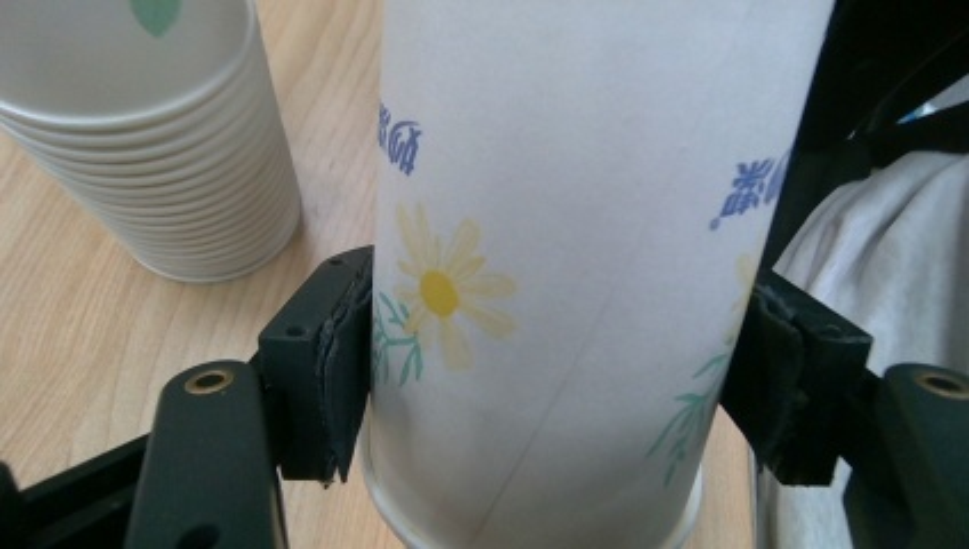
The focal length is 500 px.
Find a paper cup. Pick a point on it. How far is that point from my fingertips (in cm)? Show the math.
Where the fingertips would meet: pixel (528, 283), depth: about 11.2 cm
Paper cup: pixel (590, 120), depth: about 5.2 cm
Forward = object depth - fingertip depth = 5.2 - 11.2 = -6.0 cm
Right of the fingertips: about 0.1 cm
Down from the fingertips: about -1.8 cm
Total distance = sqrt(forward^2 + right^2 + down^2) = sqrt((-6.0)^2 + 0.1^2 + (-1.8)^2) = 6.3 cm
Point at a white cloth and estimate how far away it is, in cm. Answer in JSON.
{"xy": [876, 257], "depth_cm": 23.2}
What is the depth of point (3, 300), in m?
0.184
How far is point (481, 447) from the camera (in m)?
0.072
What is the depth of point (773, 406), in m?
0.077
